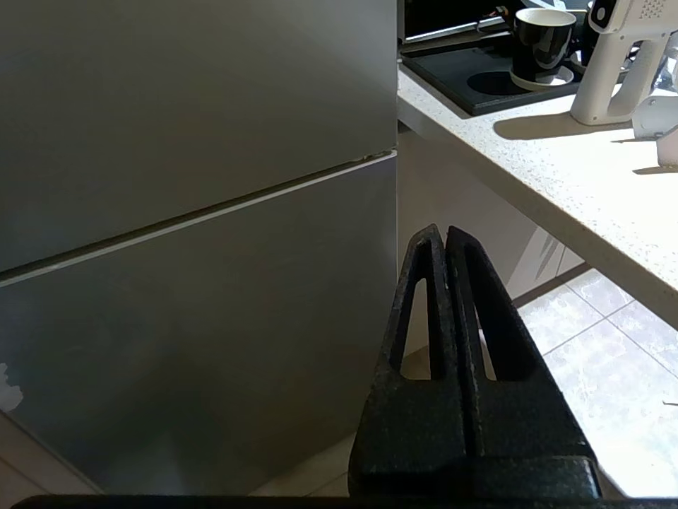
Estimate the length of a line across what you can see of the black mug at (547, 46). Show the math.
True span: about 8.3 cm
Edges: (514, 45), (568, 48)
Span in pixels = sqrt((568 - 514)^2 + (48 - 45)^2) = 54 px
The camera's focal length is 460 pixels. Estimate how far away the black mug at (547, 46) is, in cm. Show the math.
Distance from the camera = focal length * true span / span in pixels = 460 * 8.3 / 54 = 70.7 cm
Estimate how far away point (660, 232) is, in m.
0.487
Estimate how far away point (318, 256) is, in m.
0.754
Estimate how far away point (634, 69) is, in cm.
63.1
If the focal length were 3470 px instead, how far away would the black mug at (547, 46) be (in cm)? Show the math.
Distance from the camera = focal length * true span / span in pixels = 3470 * 8.3 / 54 = 533.4 cm
